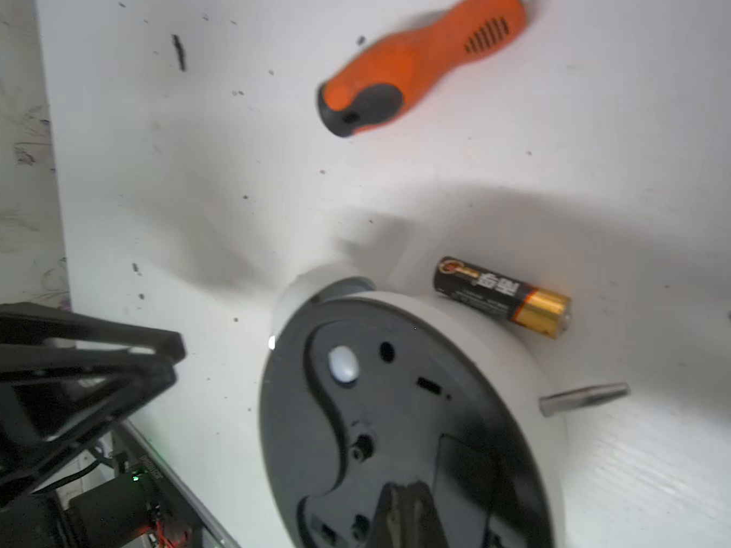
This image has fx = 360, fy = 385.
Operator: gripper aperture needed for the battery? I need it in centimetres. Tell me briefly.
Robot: Looks like 1.4 centimeters.
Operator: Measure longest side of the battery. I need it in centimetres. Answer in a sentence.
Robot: I make the battery about 5.0 centimeters.
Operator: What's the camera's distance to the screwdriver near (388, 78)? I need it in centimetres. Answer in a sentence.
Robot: The depth is 13.2 centimeters.
